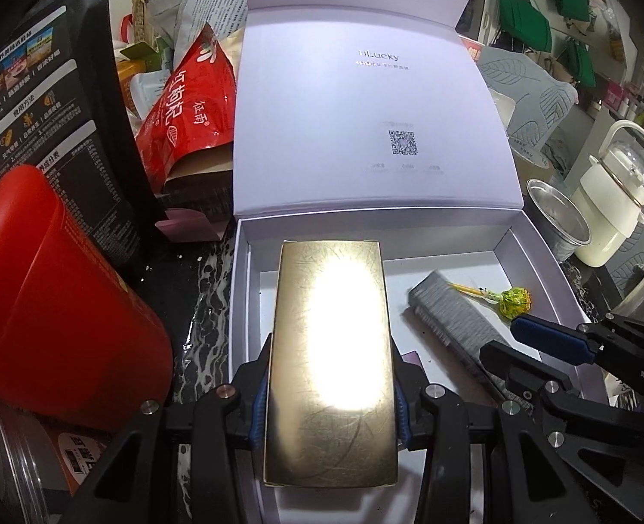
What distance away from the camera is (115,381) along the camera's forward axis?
9.1 cm

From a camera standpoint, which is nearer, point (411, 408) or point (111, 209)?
point (411, 408)

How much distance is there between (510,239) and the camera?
0.615 feet

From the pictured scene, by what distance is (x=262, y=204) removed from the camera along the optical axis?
15.1 centimetres

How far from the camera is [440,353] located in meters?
0.157

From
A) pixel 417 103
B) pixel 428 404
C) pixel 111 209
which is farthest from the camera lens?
pixel 417 103

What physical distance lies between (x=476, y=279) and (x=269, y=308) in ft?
0.550

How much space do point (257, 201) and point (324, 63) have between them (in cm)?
12.2

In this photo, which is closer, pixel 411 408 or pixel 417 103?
pixel 411 408

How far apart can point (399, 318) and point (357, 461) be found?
0.391 feet

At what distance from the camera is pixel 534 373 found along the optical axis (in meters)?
0.082

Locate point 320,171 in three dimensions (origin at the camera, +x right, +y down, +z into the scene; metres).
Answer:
(-0.001, -0.055, 0.155)

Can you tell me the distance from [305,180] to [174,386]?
6.32 inches

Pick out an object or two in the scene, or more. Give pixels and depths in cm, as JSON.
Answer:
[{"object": "white box", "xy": [544, 274], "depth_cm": 15.2}]

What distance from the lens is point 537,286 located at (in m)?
0.158

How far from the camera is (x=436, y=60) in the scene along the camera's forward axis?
17.0 centimetres

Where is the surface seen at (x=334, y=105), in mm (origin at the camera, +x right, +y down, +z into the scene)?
(8, -107, 158)

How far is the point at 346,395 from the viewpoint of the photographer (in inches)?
3.07
